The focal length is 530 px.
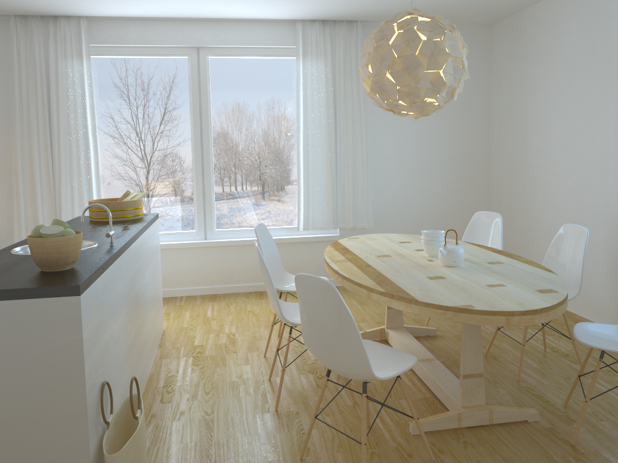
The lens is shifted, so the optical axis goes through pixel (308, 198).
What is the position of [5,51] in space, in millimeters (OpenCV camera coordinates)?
(-2796, -1347, 4914)

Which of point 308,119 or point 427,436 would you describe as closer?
point 427,436

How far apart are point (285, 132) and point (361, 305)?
6.25ft

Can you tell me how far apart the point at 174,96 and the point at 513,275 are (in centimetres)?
373

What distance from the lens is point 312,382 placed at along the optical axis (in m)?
3.26

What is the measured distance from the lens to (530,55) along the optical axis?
4987 mm

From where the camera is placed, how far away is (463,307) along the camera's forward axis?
2270 mm

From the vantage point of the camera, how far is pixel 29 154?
16.3ft

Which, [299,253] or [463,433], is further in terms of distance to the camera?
[299,253]

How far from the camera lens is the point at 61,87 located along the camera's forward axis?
4947mm

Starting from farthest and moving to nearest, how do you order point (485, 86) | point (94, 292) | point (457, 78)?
point (485, 86)
point (457, 78)
point (94, 292)

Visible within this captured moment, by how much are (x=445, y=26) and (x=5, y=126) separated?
13.5 ft

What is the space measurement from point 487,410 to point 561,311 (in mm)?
696

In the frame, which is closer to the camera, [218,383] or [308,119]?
[218,383]

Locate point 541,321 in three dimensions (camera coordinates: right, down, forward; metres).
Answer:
(0.97, 0.52, 2.24)

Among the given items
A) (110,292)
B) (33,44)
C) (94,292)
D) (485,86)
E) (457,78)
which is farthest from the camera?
(485,86)

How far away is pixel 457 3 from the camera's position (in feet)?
15.8

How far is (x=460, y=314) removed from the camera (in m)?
2.27

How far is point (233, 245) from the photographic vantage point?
17.5ft

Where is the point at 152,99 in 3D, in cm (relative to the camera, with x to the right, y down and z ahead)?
(-154, -97, 524)

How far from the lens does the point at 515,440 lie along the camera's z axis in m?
2.55

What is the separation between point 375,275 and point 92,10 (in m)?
3.59

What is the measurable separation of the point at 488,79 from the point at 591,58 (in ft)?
5.13
